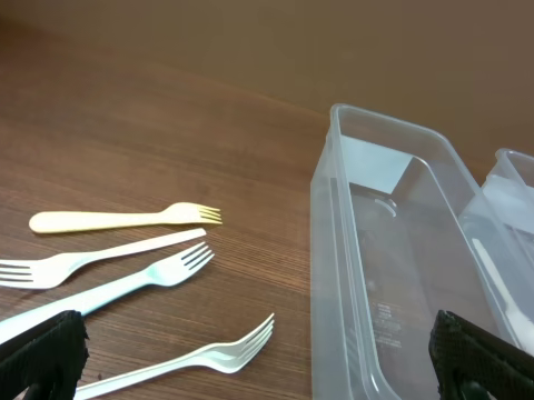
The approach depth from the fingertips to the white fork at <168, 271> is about 6.3 inches.
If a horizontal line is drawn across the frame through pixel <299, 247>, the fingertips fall below it.
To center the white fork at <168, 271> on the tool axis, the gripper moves 2.8 inches to the left and 4.1 inches down.
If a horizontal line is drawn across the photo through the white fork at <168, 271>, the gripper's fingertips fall below it.
